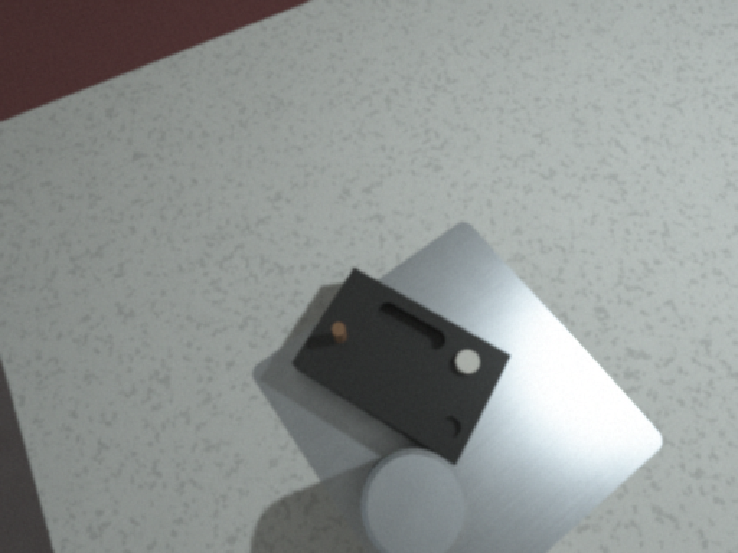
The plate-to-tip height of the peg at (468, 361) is 0.7 centimeters.
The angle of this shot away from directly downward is 20 deg.
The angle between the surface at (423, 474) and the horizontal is 0 deg.
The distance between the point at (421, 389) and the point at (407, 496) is 10.8 centimeters.
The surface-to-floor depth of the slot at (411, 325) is 1.4 centimeters.
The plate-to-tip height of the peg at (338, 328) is 2.9 centimeters.
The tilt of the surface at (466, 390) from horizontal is 0 deg.
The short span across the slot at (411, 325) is 1.8 centimeters.
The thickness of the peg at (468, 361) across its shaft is 2.0 centimeters.
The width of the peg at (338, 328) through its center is 1.1 centimeters.
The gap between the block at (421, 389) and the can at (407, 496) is 0.5 centimeters.
